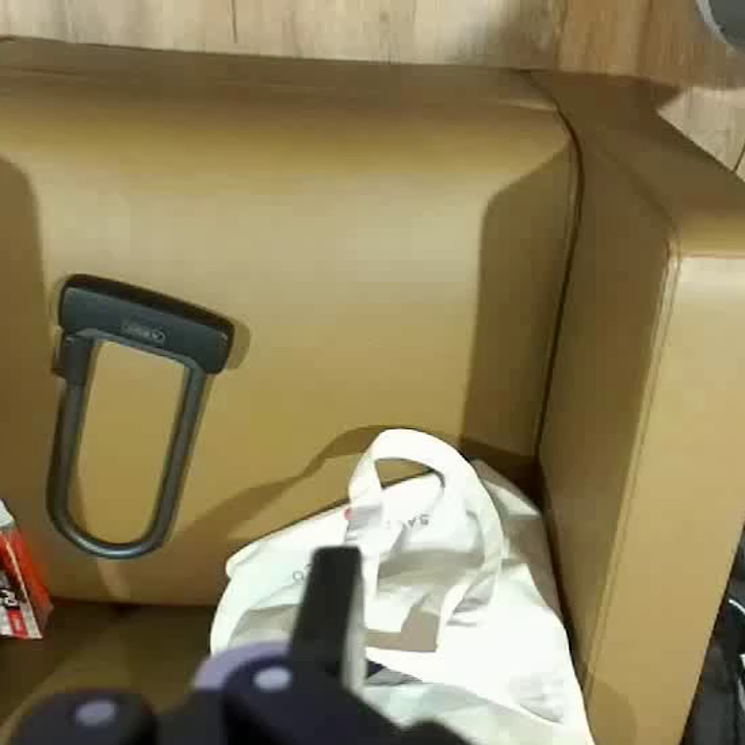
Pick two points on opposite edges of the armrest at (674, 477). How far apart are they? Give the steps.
Actual span ~ 52.3 cm
Opposite edges: (670, 126), (678, 738)
Apparent span = sqrt((678 - 670)**2 + (738 - 126)**2) = 612 px
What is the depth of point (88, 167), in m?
0.79
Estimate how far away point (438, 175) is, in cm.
82.5
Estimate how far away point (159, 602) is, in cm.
103.9
